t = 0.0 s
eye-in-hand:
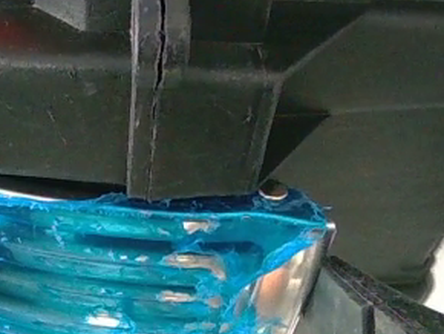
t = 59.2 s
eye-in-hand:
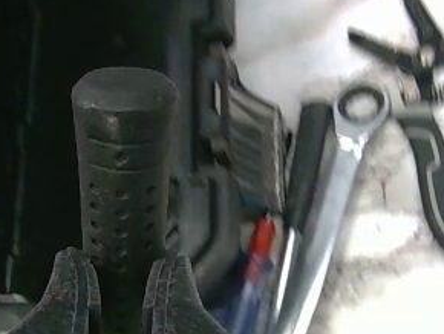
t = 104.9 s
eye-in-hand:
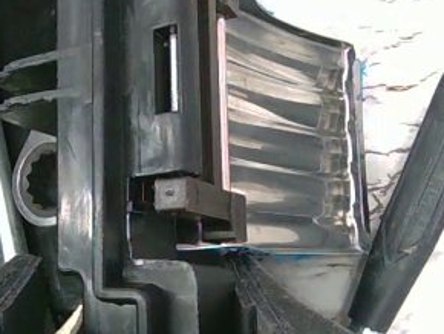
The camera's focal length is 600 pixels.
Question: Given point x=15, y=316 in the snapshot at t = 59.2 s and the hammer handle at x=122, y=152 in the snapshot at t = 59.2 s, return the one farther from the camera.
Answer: point x=15, y=316 in the snapshot at t = 59.2 s

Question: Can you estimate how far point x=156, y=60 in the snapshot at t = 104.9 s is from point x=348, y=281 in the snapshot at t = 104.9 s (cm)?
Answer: 11.3

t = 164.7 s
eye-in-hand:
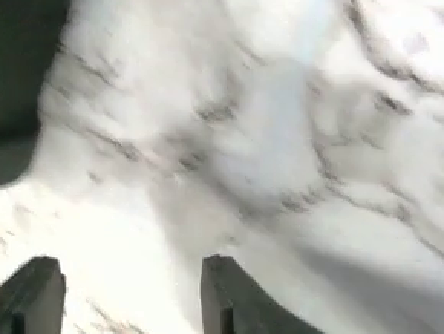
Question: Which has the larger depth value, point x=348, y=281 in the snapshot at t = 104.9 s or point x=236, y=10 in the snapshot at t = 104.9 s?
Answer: point x=348, y=281 in the snapshot at t = 104.9 s

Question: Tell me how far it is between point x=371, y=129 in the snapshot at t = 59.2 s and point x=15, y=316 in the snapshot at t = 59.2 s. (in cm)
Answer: 21.7

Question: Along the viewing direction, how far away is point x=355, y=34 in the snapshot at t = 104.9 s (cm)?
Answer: 20.6

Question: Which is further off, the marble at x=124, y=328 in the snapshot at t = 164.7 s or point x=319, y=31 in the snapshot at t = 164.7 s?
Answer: marble at x=124, y=328 in the snapshot at t = 164.7 s

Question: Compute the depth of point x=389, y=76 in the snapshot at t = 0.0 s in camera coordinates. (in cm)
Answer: 14.2

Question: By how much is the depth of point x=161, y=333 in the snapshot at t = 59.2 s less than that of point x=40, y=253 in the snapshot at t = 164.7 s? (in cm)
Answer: 19.2

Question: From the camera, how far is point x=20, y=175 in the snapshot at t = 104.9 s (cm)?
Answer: 22.8

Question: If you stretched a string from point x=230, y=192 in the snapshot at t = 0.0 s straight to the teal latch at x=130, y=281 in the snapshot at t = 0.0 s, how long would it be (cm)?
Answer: 3.2

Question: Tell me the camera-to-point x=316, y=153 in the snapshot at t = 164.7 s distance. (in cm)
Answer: 15.1

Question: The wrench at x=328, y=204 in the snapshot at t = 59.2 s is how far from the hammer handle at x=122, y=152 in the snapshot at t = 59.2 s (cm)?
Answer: 24.7

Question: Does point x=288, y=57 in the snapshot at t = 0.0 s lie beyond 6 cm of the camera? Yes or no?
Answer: Yes

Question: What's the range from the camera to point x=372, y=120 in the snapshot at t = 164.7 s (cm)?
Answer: 13.7

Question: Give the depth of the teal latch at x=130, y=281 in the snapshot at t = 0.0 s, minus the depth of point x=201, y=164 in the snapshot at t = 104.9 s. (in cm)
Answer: 2.1

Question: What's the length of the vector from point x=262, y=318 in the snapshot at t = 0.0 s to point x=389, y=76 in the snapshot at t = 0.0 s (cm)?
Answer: 6.3

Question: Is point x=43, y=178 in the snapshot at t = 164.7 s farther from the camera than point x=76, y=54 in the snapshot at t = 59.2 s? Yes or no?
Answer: No

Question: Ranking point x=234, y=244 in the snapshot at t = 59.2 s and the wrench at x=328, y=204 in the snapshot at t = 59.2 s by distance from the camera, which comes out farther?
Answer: wrench at x=328, y=204 in the snapshot at t = 59.2 s

